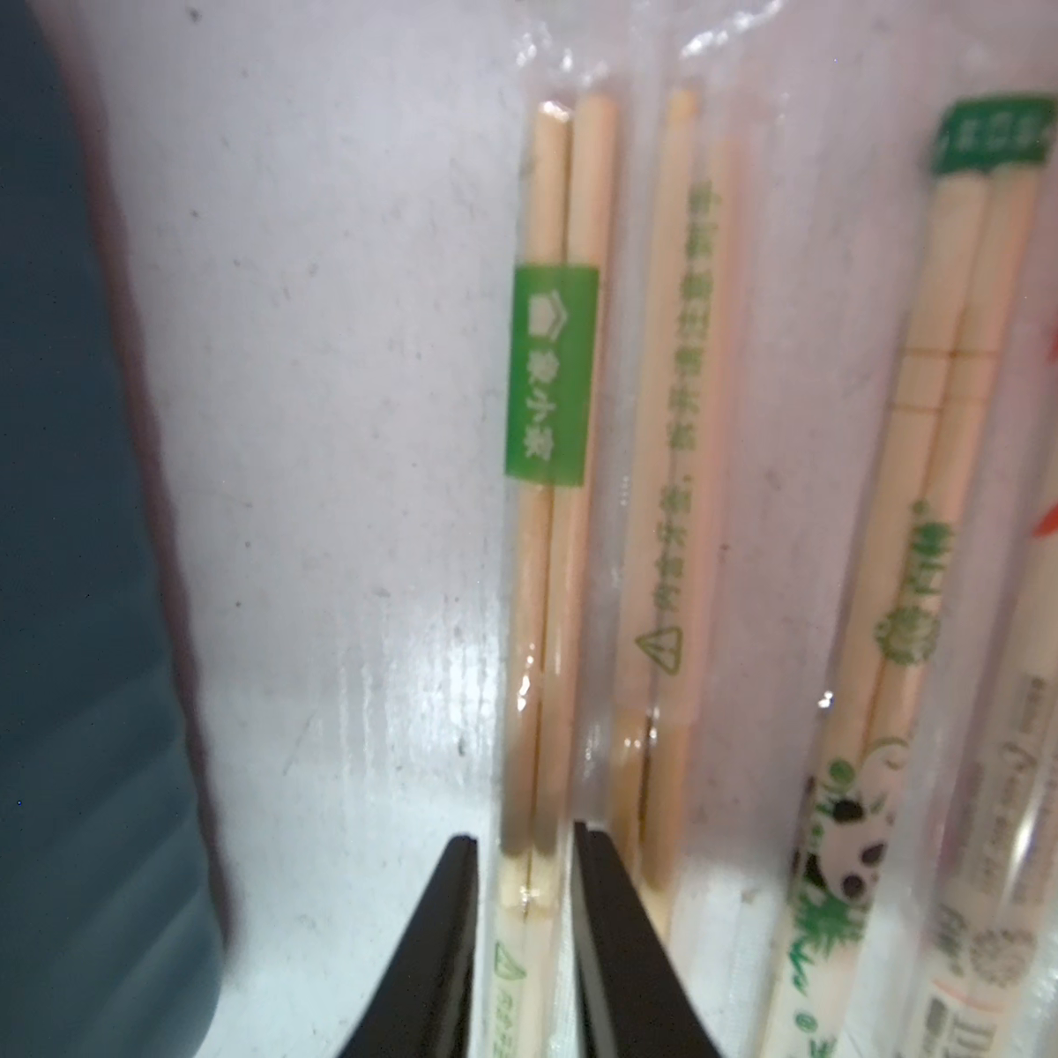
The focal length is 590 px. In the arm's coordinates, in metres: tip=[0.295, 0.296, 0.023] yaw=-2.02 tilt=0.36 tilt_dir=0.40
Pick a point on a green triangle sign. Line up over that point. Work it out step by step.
Green triangle sign: at (663, 644)
Spot straight below the gripper: (543, 854)
Offset right in the image ≈ 0.018 m
Offset up in the image ≈ 0.035 m
Image right, in the arm's axes = (cos(yaw), sin(yaw)) = (cos(-2.02), sin(-2.02)) = (-0.434, -0.901)
Image up, in the arm's axes = (-sin(yaw), cos(yaw)) = (0.901, -0.434)
Move = offset right × image right + offset up × image up = 0.018 × (-0.434, -0.901) + 0.035 × (0.901, -0.434) = (0.024, -0.031) m
New position = tip + move = (0.295, 0.296) + (0.024, -0.031) = (0.319, 0.265) m
Distance to move = √(0.024² + (-0.031)²) = 0.039 m
Lined up already (within 0.02 m)? 0.039 ≥ 0.02, so no
